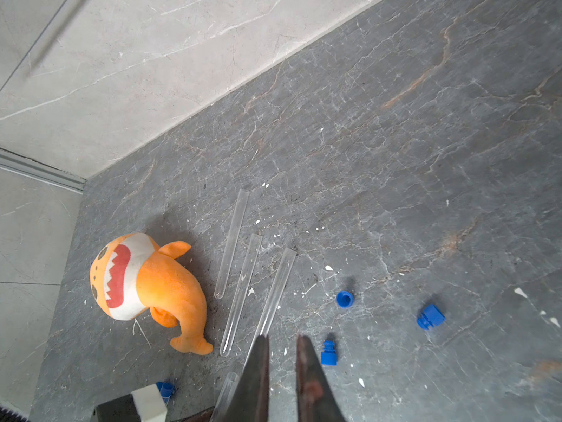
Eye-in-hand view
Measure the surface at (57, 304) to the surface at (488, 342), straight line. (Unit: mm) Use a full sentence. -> Taking depth into account, the surface at (57, 304) and the surface at (488, 342) are 837 millimetres apart.
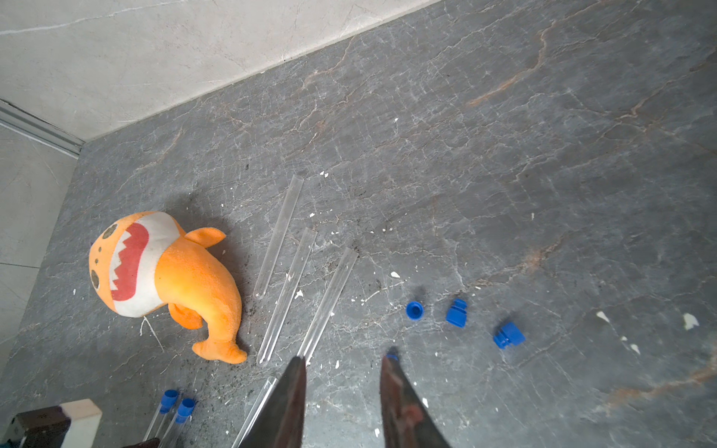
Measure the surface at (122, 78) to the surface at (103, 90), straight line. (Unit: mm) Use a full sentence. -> Taking depth into account, the surface at (122, 78) and the surface at (103, 90) are 61 millimetres apart.
